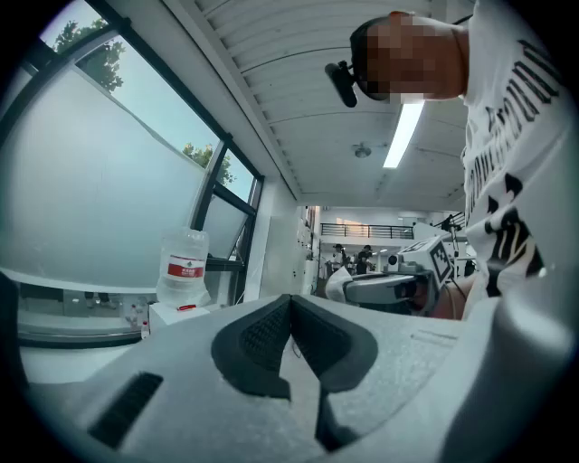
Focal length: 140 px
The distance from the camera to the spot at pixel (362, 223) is 6.76 m.
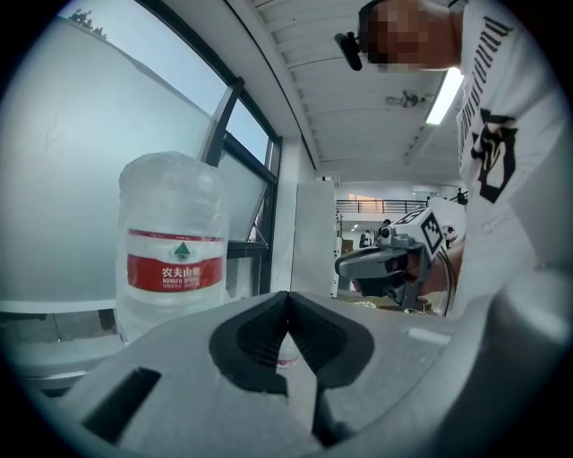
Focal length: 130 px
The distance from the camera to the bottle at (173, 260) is 0.19 m.
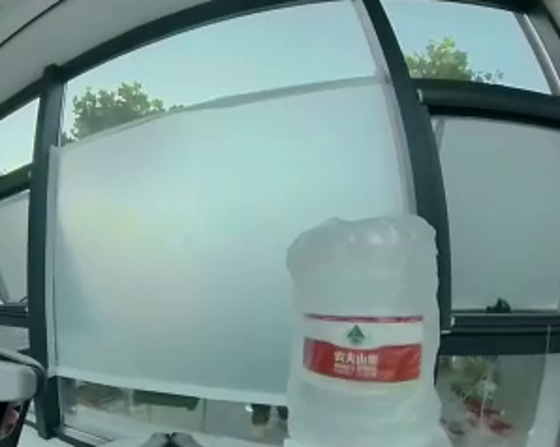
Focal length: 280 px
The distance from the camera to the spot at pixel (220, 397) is 0.97 m.
